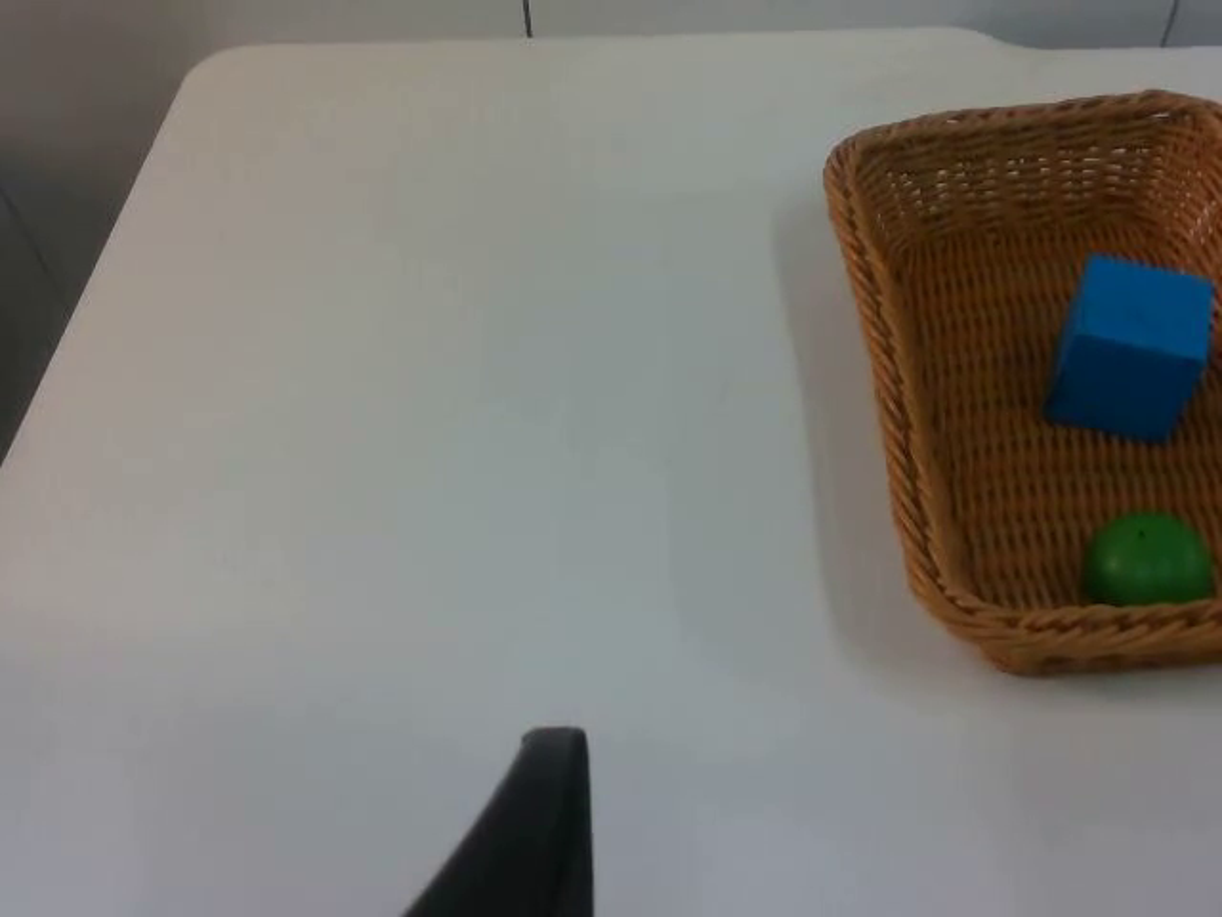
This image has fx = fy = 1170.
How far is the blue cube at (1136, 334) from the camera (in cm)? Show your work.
Real span: about 6.9 cm
Edges: (1114, 434), (1152, 266)
Span in pixels = sqrt((1152 - 1114)^2 + (434 - 266)^2) = 172 px
Depth = focal length * real span / span in pixels = 1170 * 6.9 / 172 = 46.9 cm
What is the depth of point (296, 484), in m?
0.52
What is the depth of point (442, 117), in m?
0.69
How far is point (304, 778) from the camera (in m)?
0.43
